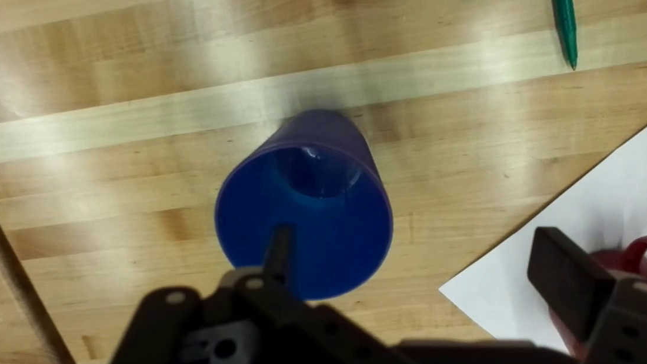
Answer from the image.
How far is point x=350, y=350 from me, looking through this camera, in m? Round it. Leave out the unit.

0.08

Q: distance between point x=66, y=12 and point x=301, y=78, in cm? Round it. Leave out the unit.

14

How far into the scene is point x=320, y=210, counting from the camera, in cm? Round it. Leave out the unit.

27

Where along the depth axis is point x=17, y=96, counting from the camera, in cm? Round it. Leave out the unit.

28

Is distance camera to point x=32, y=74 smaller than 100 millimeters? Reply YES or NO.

NO

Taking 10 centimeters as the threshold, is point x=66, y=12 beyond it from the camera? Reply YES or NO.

YES

